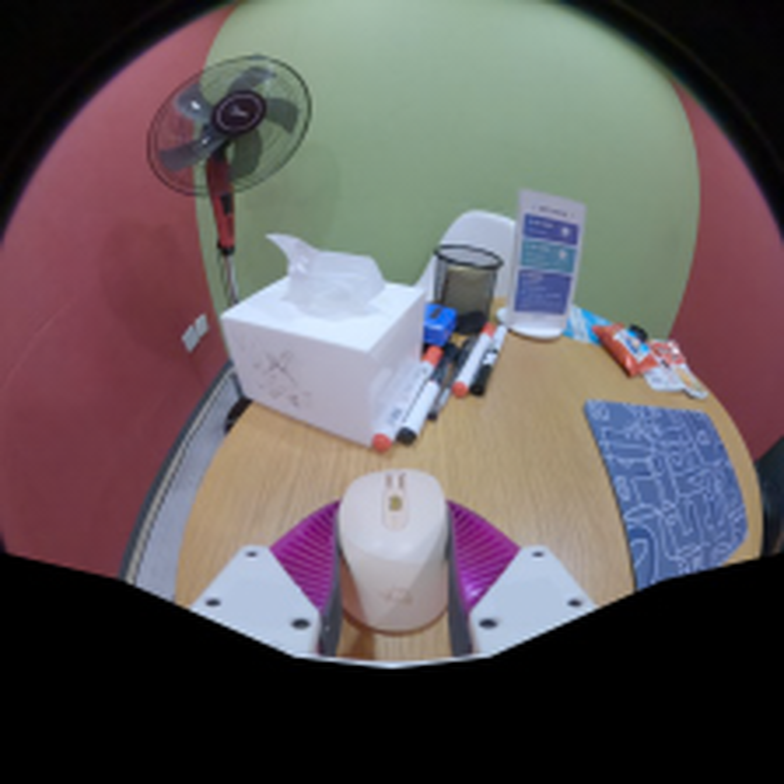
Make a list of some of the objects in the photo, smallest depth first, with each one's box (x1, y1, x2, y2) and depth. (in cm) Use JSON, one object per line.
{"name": "white tissue box", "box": [220, 276, 424, 444], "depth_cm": 20.8}
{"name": "whiteboard marker", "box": [371, 346, 441, 452], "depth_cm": 24.8}
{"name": "whiteboard marker", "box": [396, 357, 448, 444], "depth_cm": 27.3}
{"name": "whiteboard marker", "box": [452, 322, 497, 399], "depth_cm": 28.9}
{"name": "whiteboard marker", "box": [469, 326, 508, 396], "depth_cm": 29.6}
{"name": "blue whiteboard eraser", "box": [424, 301, 458, 346], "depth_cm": 33.4}
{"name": "black mesh pen holder", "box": [434, 245, 504, 336], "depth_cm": 33.6}
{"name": "red snack packet", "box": [592, 322, 658, 378], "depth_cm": 34.3}
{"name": "white chair", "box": [416, 210, 514, 301], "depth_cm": 74.2}

